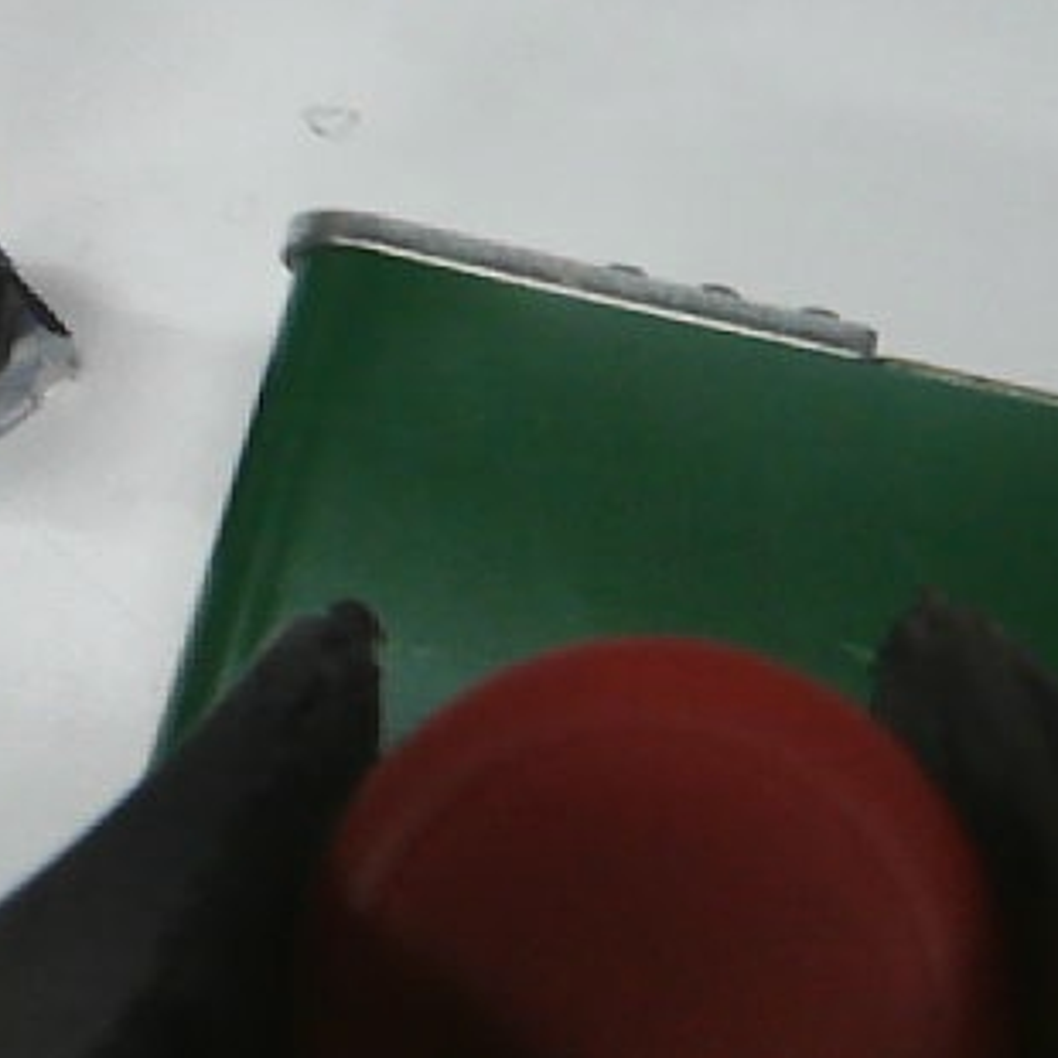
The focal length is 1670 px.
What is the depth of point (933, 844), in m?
0.096
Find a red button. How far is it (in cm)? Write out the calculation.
Pixel: (656, 950)
Endpoints: (325, 938), (988, 938)
Span in pixels = 988 - 325 = 663 px
Actual span ≈ 3.7 cm
Distance from the camera = focal length × actual span / span in pixels = 1670 × 3.7 / 663 = 9.3 cm
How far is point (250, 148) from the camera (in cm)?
29.8
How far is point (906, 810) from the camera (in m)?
0.096
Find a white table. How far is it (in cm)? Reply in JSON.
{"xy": [895, 11], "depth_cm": 32.4}
